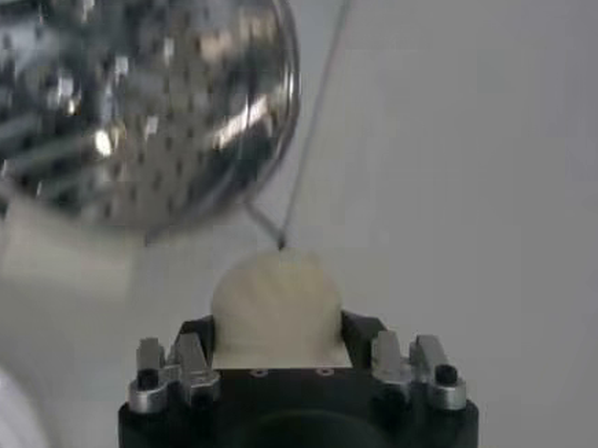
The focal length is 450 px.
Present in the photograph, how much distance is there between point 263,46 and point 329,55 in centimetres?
37.9

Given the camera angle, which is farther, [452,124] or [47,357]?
[452,124]

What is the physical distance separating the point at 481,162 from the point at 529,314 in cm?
17.2

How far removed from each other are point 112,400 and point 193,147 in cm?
28.5

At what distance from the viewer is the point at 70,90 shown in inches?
13.04

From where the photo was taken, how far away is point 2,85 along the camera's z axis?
0.978 ft

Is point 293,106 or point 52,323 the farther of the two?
point 52,323

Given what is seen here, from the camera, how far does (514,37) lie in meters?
0.54

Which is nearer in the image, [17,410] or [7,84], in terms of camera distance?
[7,84]

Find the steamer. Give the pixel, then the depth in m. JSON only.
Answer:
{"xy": [80, 87], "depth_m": 0.336}

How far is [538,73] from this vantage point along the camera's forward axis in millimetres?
501

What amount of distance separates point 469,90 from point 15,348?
1.863 ft

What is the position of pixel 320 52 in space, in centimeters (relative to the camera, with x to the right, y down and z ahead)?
(3.5, -28.2, 74.9)

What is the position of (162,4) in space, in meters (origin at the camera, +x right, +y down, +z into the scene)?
(-0.122, -0.197, 0.395)

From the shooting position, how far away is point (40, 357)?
0.42 m

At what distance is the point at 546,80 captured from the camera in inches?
19.37

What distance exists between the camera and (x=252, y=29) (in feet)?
1.36

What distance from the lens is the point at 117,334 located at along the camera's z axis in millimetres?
478
